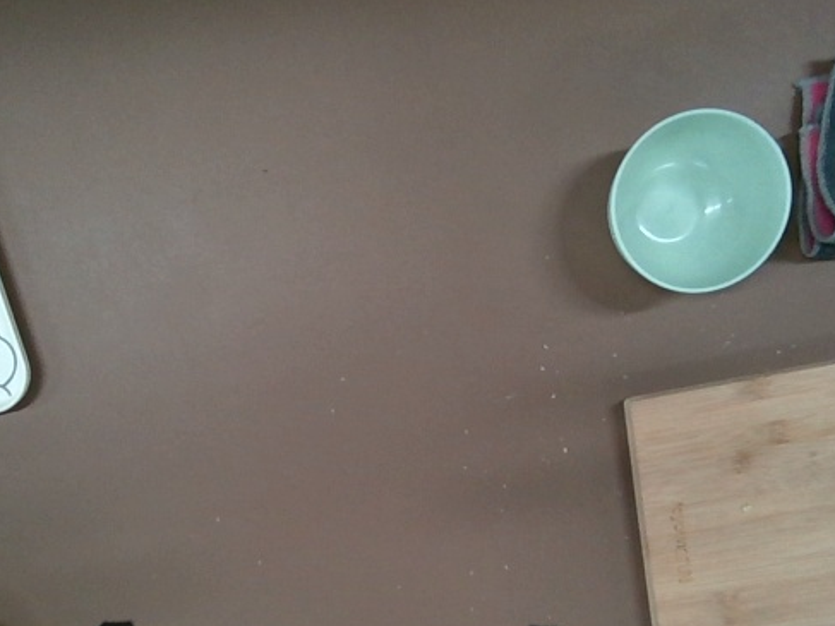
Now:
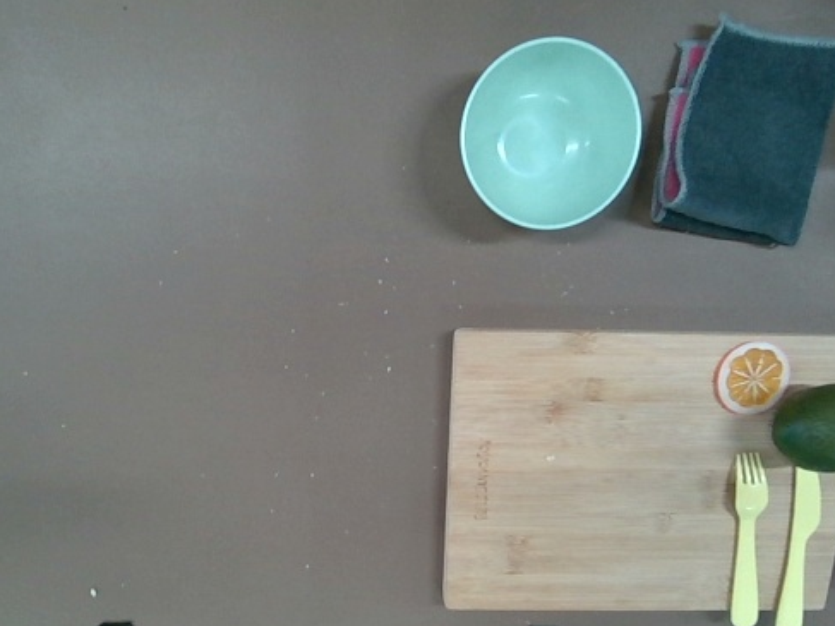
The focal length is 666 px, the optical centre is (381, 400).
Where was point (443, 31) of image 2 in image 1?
[562, 125]
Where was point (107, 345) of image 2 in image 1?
[290, 478]
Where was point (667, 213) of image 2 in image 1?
[822, 246]
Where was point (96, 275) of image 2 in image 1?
[272, 415]
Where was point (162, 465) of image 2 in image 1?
[358, 583]
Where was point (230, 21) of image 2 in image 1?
[362, 160]
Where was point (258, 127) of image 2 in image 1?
[402, 250]
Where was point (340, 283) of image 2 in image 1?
[504, 378]
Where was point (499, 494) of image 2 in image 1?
[701, 553]
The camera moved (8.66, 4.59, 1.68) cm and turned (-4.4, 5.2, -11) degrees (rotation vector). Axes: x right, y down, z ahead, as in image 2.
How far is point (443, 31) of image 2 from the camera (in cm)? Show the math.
In image 1: (562, 125)
Lens distortion: small
With the camera's turn undone = (562, 125) rotated by (4.4, -5.2, 11) degrees = (558, 106)
Disparity in x = 558 - 443 = 115 px
Pixels from centre = 558 - 381 = 177 px
Depth = (focal length * move right - pixels from centre * move ahead) / disparity = (666 * 8.66 - 177 * 1.68) / 115 = (5767.56 - 297.36) / 115 = 5470.2 / 115 = 47.6 cm
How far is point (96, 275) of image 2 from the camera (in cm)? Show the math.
In image 1: (272, 415)
Lens distortion: small
With the camera's turn undone = (272, 415) rotated by (4.4, -5.2, 11) degrees = (213, 336)
Disparity in x = 213 - 96 = 117 px
Pixels from centre = 213 - 381 = -168 px
Depth = (focal length * move right - pixels from centre * move ahead) / disparity = (666 * 8.66 - (-168) * 1.68) / 117 = (5767.56 - (-282.24)) / 117 = 6049.8 / 117 = 51.7 cm
